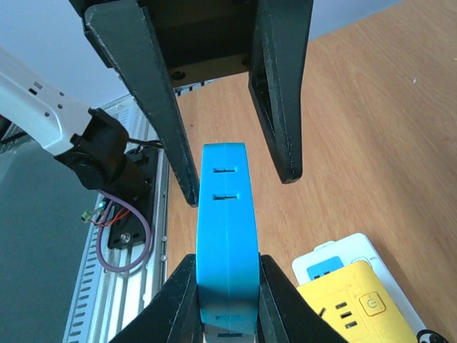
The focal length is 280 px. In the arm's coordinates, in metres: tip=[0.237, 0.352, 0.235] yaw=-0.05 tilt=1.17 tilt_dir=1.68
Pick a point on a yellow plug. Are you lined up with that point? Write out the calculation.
Yellow plug: at (350, 298)
Going straight down, the gripper lands at: (228, 269)
Error right in the picture ≈ 0.040 m
Error up in the picture ≈ 0.020 m (measured in the arm's xy plane; from this camera angle, the point appears below the landing spot)
Picture right, in the arm's axes = (cos(yaw), sin(yaw)) = (cos(-0.05), sin(-0.05)) = (0.999, -0.050)
Picture up, in the arm's axes = (-sin(yaw), cos(yaw)) = (0.050, 0.999)
Move = error right * picture right + error up * picture up = 0.040 * (0.999, -0.050) + 0.020 * (0.050, 0.999) = (0.041, 0.018) m
New position = tip + move = (0.237, 0.352) + (0.041, 0.018) = (0.278, 0.370) m
Length of the move = sqrt(0.041^2 + 0.018^2) = 0.045 m
Lined up (within 0.02 m)? 0.045 >= 0.02, so no
